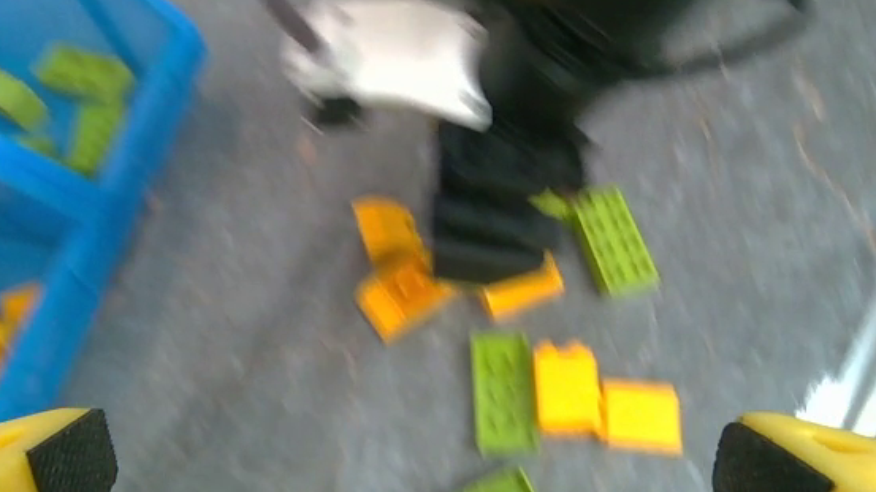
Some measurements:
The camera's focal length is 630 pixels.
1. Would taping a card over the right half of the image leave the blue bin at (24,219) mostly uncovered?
yes
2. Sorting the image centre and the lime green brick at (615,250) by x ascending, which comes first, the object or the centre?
the centre
